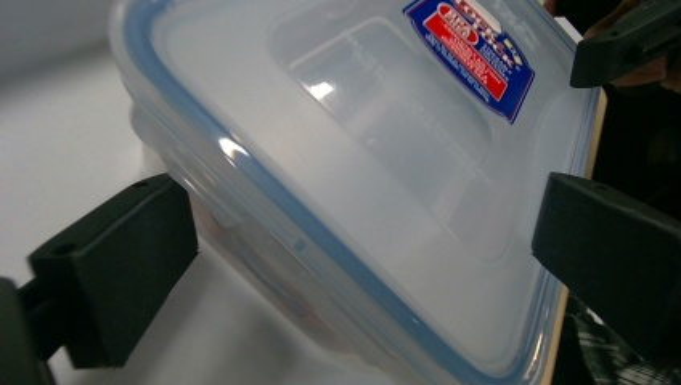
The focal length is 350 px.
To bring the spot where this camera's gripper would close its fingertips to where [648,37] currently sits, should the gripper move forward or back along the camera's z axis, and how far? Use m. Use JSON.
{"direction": "forward", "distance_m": 0.033}

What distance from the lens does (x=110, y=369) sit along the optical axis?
97 millimetres

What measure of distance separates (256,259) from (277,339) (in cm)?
2.9

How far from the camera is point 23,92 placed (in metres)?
0.114

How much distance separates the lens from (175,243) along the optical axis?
0.082 metres

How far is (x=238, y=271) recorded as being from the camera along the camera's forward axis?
124 millimetres

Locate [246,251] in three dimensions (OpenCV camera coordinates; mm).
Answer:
(-34, 21, 126)

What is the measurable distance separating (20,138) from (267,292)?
92 millimetres

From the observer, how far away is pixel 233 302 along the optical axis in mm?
119

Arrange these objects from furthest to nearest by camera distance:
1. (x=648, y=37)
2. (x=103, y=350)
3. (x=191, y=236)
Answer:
(x=648, y=37)
(x=191, y=236)
(x=103, y=350)

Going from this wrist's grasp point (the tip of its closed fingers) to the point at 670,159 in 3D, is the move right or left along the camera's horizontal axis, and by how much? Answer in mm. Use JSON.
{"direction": "right", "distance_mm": 306}

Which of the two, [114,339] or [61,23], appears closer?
[114,339]

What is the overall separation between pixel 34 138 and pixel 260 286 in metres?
0.087

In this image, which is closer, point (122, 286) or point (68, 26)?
point (122, 286)

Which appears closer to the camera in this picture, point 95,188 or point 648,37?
point 95,188

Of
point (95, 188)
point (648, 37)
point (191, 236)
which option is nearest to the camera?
point (191, 236)

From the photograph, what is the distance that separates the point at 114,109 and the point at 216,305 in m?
0.079

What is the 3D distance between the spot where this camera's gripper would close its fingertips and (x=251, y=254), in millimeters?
49

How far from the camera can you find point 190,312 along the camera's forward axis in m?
0.112

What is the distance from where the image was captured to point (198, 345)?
0.109 m

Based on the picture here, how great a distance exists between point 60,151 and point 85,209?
0.022m

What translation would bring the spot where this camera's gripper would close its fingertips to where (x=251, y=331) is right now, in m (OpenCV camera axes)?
(-0.040, 0.045, 0.007)

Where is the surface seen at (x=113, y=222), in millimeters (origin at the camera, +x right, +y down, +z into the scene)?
(-42, 5, 64)

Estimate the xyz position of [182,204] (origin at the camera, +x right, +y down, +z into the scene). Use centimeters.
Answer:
(-3.8, 0.3, 8.4)

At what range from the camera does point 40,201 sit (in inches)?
4.11

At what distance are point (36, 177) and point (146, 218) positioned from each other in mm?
65

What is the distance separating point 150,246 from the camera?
0.239 ft
